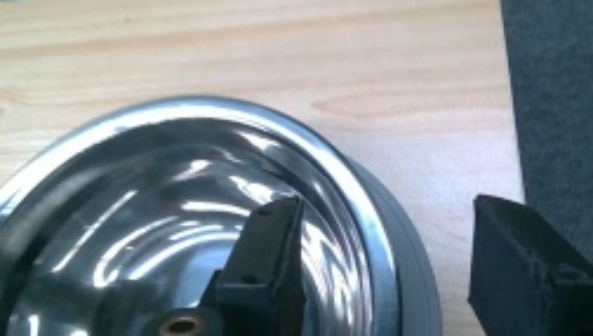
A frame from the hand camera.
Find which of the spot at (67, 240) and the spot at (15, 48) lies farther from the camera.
The spot at (15, 48) lies farther out.
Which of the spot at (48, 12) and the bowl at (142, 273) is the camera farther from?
The spot at (48, 12).
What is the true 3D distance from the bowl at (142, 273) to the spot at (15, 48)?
I'd say 16.1 cm.
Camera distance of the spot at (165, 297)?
That's 18.0 cm.
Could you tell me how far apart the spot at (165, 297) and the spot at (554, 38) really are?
The distance is about 105.3 cm.
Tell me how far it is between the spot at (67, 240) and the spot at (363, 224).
Looks like 10.4 cm.
